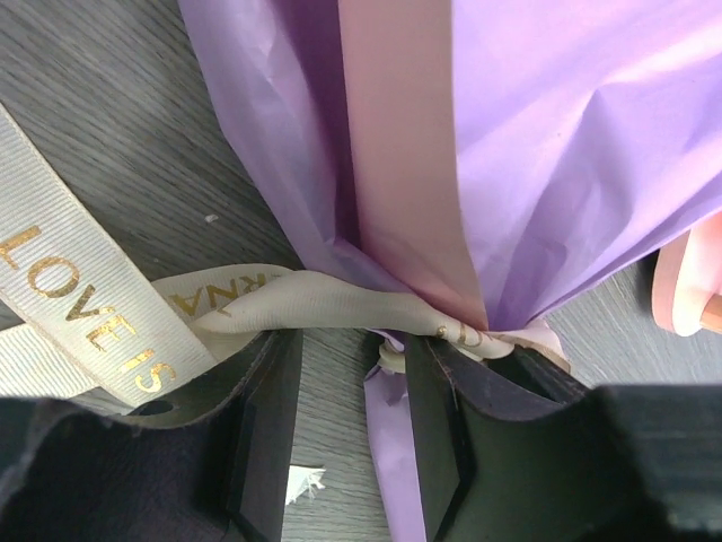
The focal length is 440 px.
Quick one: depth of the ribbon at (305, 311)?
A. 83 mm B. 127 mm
B
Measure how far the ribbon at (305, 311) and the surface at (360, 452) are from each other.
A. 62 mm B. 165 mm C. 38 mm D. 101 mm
D
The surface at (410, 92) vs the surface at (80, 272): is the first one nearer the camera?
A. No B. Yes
B
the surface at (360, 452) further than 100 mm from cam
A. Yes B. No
A
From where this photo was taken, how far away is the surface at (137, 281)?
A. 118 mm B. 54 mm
A
